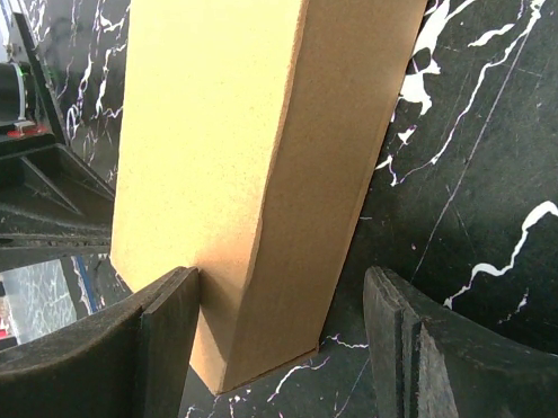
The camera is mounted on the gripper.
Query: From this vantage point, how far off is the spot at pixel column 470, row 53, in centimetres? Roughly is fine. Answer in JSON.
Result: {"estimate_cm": 12}
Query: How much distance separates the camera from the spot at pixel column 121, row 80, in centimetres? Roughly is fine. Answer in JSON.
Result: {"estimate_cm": 31}
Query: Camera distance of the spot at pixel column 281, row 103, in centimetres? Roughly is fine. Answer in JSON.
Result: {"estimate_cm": 11}
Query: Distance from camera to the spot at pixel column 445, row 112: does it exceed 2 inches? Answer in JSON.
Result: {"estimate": true}
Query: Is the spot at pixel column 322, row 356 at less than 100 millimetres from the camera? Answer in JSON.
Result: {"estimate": false}
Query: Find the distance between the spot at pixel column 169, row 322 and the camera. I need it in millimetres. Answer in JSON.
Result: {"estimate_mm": 112}
